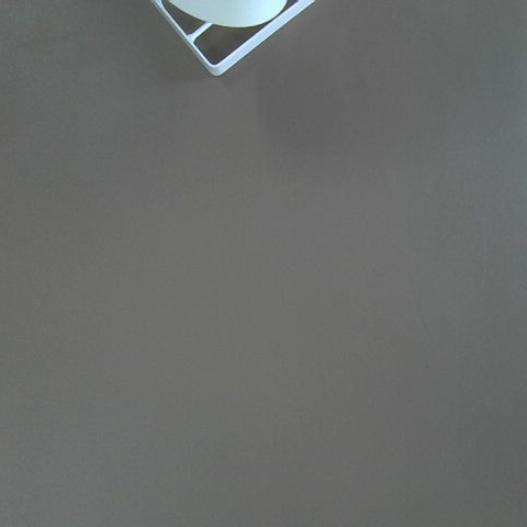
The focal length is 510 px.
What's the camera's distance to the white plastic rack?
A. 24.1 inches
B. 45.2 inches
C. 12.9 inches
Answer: C
